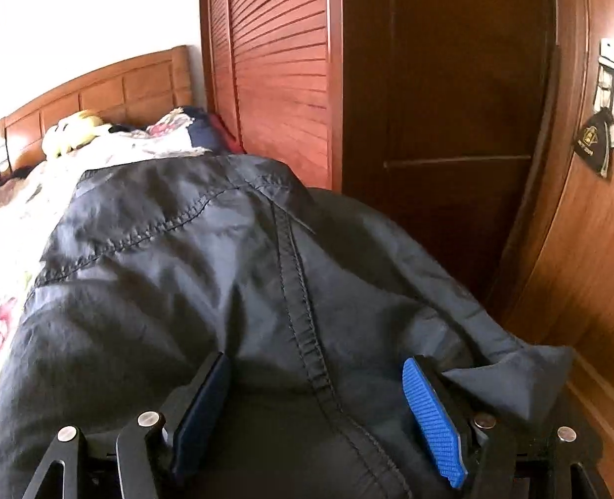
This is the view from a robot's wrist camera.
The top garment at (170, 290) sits 12.9 centimeters from the camera.
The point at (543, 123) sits 50.4 centimeters from the camera.
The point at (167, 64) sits 149.4 centimeters from the camera.
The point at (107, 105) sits 141.7 centimeters from the camera.
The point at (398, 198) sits 50.6 centimeters from the camera.
